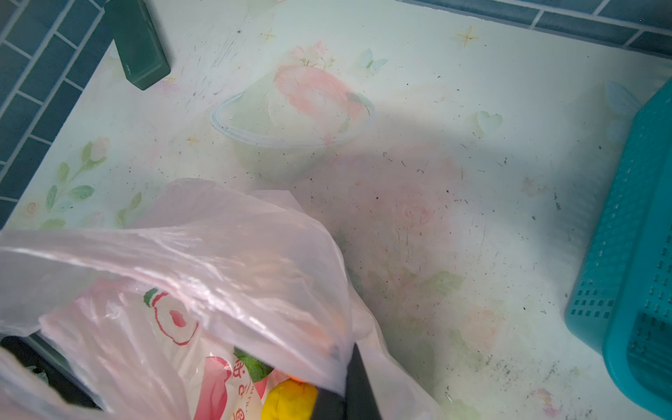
> Which of the spot at (456, 38) and the spot at (523, 193) is at the greater distance from the camera?
Options: the spot at (523, 193) | the spot at (456, 38)
the spot at (456, 38)
> What's the range from the camera to the spot at (487, 133)?
Options: 49 inches | 95 inches | 25 inches | 13 inches
13 inches
> What depth would a depth sensor at the camera report for the spot at (81, 100)?
Options: 18 inches | 9 inches
18 inches
> How long would a straight line from the spot at (523, 193) to the spot at (296, 126) be?
Options: 13 inches | 23 inches | 4 inches | 8 inches
13 inches
> What distance is the spot at (366, 227) from the camera at?
Options: 19 inches | 13 inches
13 inches
> What is the distance between the camera and the spot at (337, 177)?
Options: 14 inches | 5 inches | 8 inches | 24 inches
14 inches
> How far from the spot at (487, 133) is the spot at (366, 227)?
Options: 4 inches | 8 inches | 2 inches
8 inches
